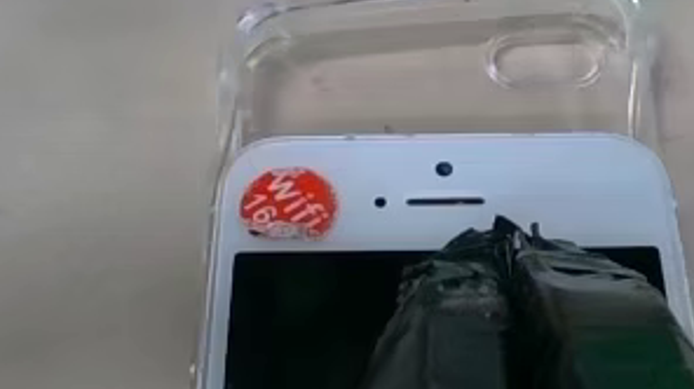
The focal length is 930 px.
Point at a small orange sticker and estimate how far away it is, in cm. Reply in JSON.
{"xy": [287, 205], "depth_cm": 11.0}
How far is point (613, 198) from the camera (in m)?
0.109
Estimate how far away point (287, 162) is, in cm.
11.1
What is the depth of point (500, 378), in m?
0.068
